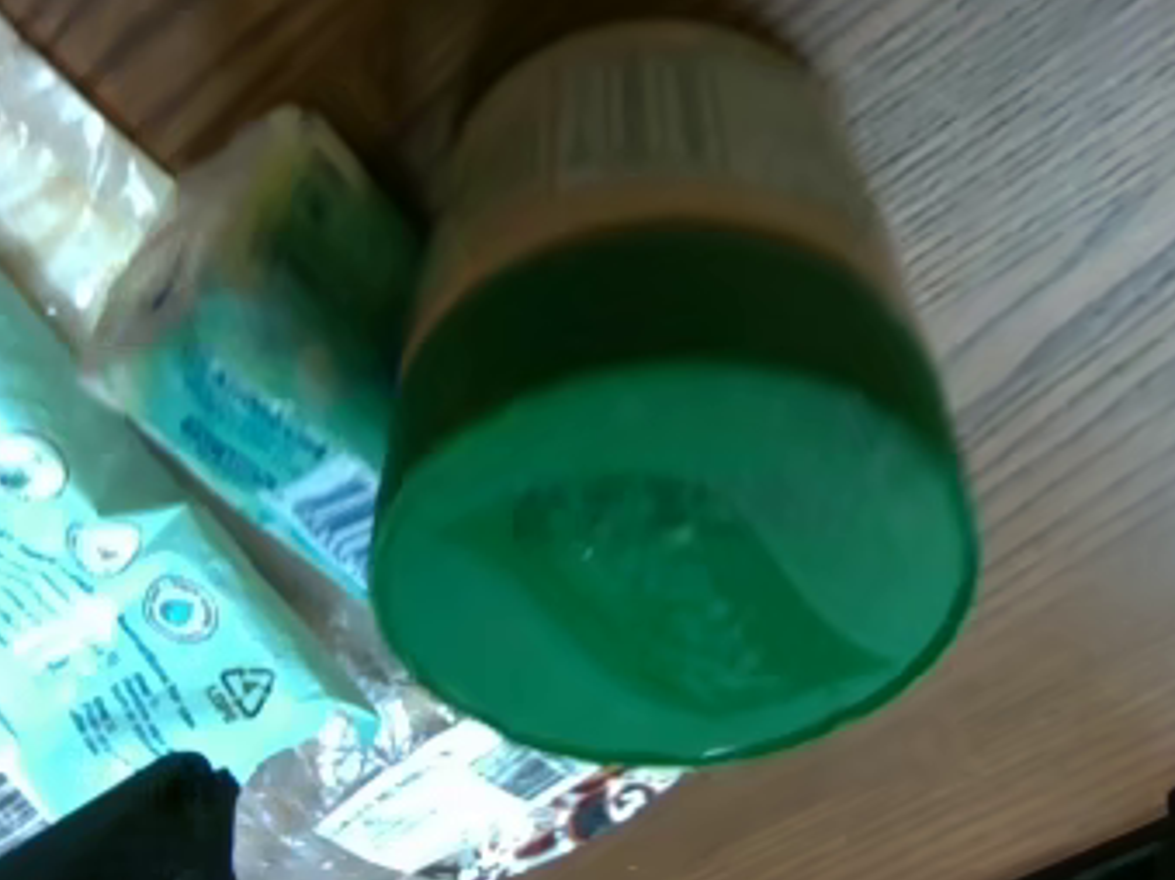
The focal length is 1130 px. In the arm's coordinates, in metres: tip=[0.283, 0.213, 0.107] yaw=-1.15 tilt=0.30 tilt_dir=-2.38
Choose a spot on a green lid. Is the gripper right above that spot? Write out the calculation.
Green lid: pixel (677, 556)
Where the gripper would land: (695, 551)
Gap right in the picture ≈ -0.001 m
Gap up in the picture ≈ -0.001 m
Picture right, in the arm's axes = (cos(yaw), sin(yaw)) = (cos(-1.15), sin(-1.15)) = (0.408, -0.913)
Picture up, in the arm's axes = (-sin(yaw), cos(yaw)) = (0.913, 0.408)
Move = gap right × picture right + gap up × picture up = -0.001 × (0.408, -0.913) + (-0.001) × (0.913, 0.408) = (-0.001, 0.001) m
New position = tip + move = (0.283, 0.213) + (-0.001, 0.001) = (0.282, 0.214) m
Distance to move = √((-0.001)² + 0.001²) = 0.001 m
Lined up (within 0.02 m)? 0.001 < 0.02, so yes
